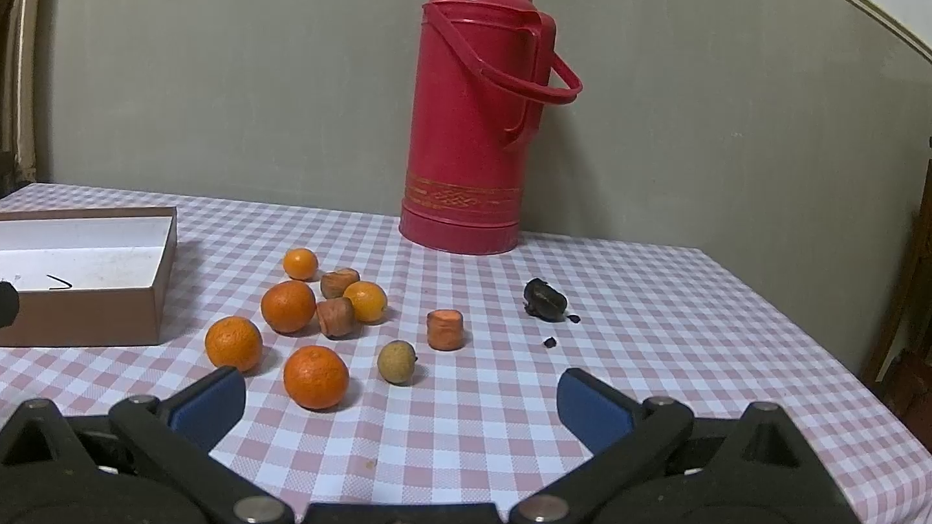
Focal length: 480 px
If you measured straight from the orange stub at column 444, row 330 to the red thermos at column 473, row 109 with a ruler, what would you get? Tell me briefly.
Close to 26.9 centimeters.
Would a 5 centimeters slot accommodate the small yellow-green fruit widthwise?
Yes
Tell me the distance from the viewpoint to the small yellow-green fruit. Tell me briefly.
Estimated at 30.4 centimeters.
